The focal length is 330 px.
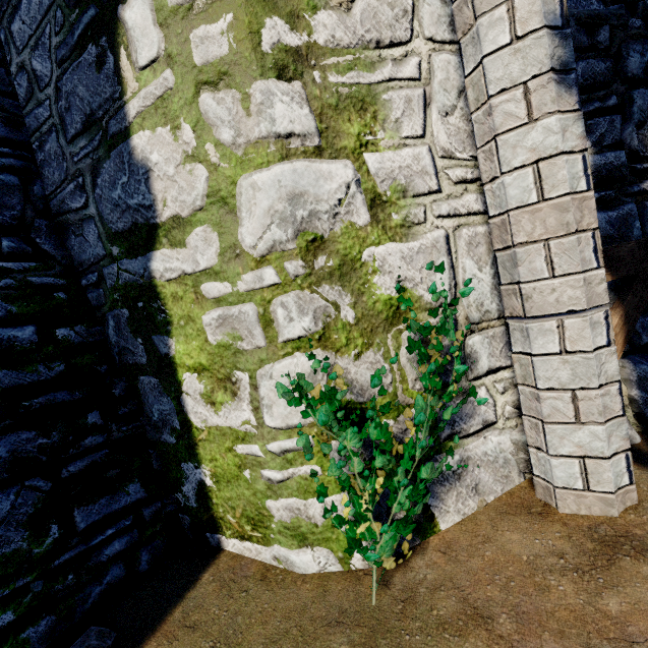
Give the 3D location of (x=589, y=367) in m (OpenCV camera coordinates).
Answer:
(1.72, 0.28, 2.11)

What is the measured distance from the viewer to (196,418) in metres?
2.79

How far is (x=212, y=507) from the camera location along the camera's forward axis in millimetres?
2917

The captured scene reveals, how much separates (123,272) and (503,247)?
123 inches

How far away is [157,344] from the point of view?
287 centimetres

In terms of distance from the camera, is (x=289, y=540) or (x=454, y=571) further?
(x=289, y=540)

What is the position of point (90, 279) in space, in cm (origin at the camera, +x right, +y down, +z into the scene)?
(-233, -45, 324)

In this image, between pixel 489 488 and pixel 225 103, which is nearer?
pixel 225 103

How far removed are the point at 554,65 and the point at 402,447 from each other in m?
2.53

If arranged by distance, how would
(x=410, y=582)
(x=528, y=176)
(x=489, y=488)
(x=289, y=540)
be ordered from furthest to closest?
1. (x=489, y=488)
2. (x=289, y=540)
3. (x=410, y=582)
4. (x=528, y=176)

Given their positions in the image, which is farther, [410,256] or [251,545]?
[251,545]

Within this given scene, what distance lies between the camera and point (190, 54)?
2.15 metres

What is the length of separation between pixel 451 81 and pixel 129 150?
2536 millimetres

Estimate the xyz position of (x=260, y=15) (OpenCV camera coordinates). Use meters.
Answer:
(-0.41, -1.99, 2.10)

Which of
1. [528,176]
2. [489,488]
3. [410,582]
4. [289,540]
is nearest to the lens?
[528,176]

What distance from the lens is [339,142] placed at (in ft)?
7.39

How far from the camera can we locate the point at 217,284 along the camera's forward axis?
237 centimetres

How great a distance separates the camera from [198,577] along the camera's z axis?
2.68 metres

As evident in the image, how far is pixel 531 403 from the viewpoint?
2.39 metres

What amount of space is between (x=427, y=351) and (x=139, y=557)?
10.2 ft

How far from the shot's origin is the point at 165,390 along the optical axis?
2944 millimetres

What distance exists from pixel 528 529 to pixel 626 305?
1.96 meters

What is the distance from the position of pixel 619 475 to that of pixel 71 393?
4337mm
